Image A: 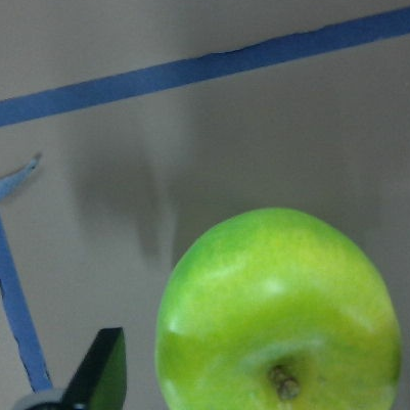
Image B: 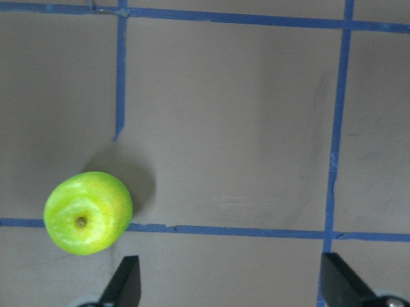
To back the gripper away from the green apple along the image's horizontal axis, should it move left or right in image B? Right.
